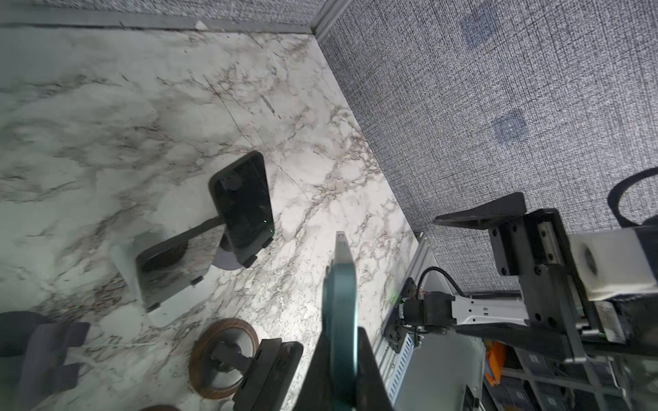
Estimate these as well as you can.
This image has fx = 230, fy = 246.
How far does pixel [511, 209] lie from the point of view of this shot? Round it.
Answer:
0.22 m.
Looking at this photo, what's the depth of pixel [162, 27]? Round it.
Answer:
0.39 m.
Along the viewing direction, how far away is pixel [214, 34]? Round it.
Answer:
0.44 m.
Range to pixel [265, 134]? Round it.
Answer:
0.47 m.
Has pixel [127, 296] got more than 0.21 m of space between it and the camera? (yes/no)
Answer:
Yes.
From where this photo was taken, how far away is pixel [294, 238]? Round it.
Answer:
0.46 m.
